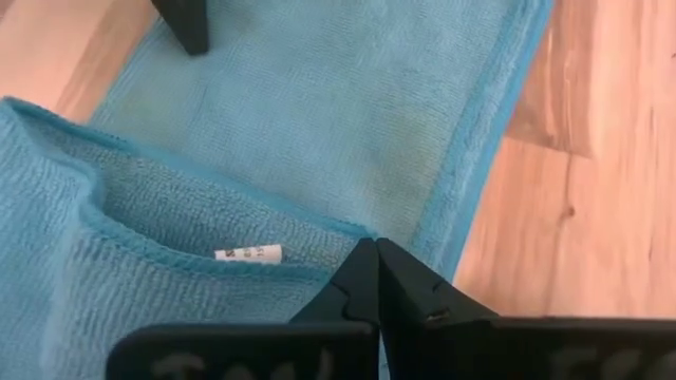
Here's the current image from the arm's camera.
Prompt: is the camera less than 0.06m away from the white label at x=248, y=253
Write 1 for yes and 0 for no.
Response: 0

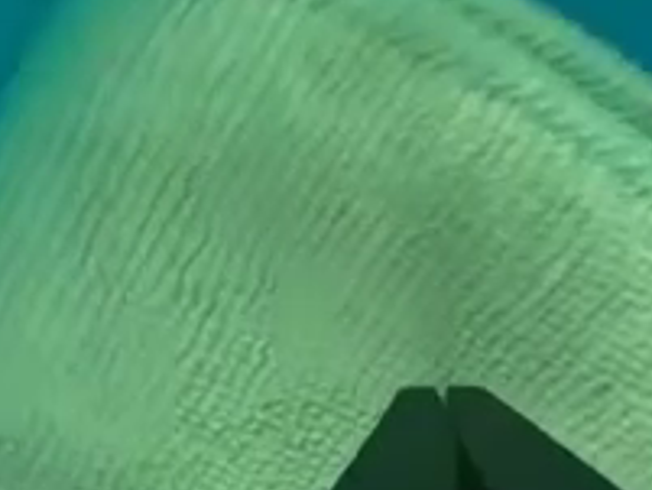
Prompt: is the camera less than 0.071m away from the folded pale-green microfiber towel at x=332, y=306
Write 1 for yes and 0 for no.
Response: 0

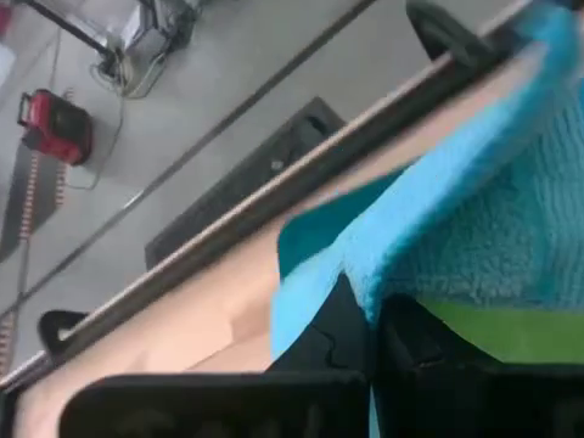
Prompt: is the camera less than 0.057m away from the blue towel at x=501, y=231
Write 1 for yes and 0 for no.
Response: 0

